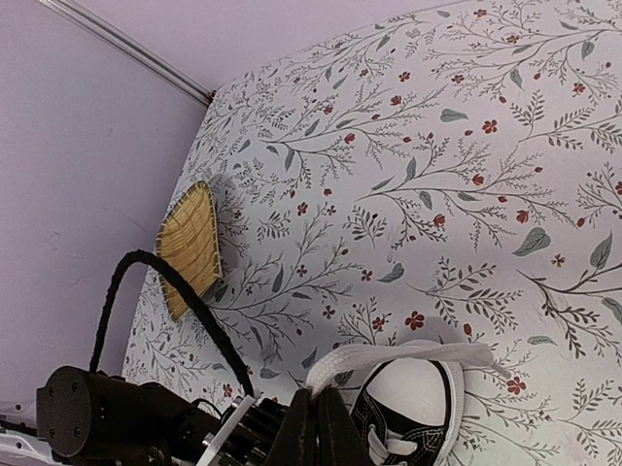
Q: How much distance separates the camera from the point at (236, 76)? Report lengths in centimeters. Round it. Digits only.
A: 68
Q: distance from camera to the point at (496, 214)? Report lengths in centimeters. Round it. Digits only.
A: 26
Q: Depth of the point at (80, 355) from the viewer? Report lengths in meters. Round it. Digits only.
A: 0.57
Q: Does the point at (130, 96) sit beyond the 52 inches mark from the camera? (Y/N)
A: N
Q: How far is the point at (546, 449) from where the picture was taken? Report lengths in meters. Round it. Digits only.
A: 0.16
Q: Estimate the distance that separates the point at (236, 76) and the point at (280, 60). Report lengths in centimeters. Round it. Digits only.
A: 15
